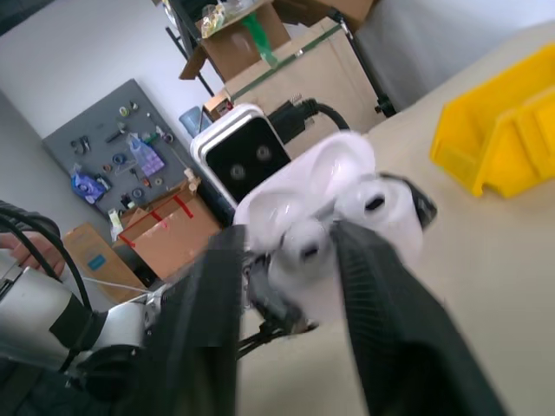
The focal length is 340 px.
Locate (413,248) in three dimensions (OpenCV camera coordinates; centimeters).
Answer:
(4.7, 1.3, 11.4)

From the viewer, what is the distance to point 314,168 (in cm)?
11.9

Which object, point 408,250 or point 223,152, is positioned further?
point 223,152

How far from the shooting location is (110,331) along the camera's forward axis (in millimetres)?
307

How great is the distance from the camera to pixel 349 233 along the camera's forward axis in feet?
0.29

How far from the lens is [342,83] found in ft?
3.38

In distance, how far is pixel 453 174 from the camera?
0.36 m

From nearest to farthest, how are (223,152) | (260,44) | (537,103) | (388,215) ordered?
(388,215), (223,152), (537,103), (260,44)

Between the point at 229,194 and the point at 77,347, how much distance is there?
0.20 meters

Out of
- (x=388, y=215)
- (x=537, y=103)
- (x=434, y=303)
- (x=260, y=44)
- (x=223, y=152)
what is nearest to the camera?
(x=434, y=303)

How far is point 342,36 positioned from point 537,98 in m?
0.85

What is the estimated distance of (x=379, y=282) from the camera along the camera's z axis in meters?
0.07

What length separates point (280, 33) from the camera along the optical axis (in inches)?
39.08

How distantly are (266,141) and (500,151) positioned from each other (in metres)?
0.22

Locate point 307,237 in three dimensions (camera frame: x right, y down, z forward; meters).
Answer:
(0.011, 0.010, 0.111)

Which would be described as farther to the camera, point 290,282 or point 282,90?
point 282,90

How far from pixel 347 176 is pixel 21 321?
273 millimetres

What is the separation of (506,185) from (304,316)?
279mm

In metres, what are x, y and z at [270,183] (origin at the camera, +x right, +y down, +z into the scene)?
(-0.001, -0.009, 0.122)

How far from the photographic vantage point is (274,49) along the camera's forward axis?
3.280ft

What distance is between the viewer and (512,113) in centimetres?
27.1

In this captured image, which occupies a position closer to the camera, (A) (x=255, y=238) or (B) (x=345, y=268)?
(B) (x=345, y=268)

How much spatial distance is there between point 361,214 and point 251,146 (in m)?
0.10
